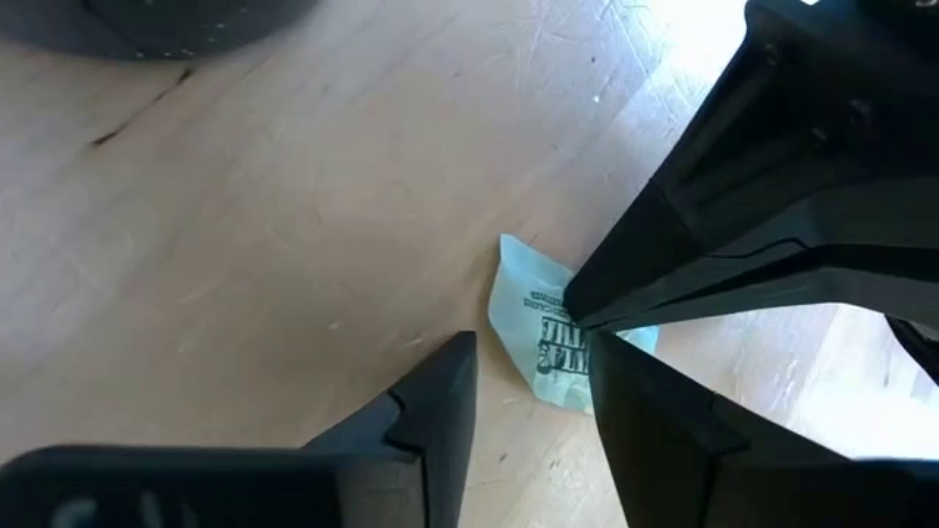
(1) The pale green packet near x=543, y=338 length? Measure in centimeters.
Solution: 4.5 cm.
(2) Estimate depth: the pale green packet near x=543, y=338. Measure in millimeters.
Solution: 127 mm.
